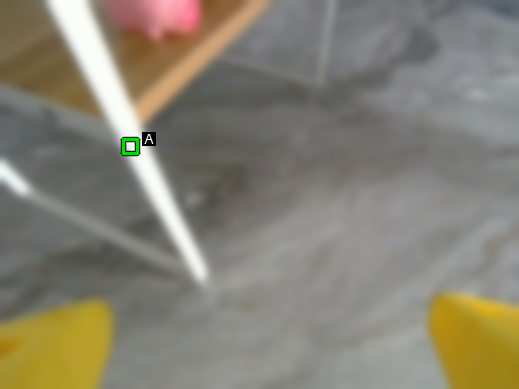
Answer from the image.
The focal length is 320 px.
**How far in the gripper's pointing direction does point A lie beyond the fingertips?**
57 millimeters

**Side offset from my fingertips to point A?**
left by 56 millimeters

